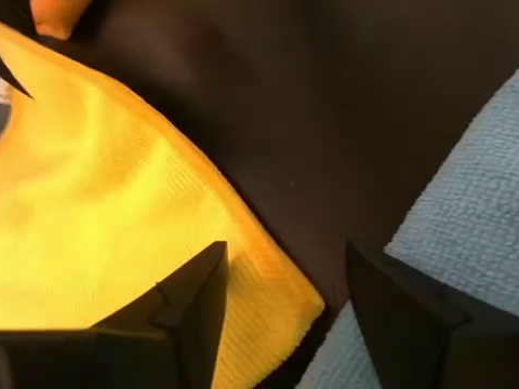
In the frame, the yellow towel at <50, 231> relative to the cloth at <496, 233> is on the left.
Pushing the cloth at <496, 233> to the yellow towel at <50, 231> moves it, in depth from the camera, farther
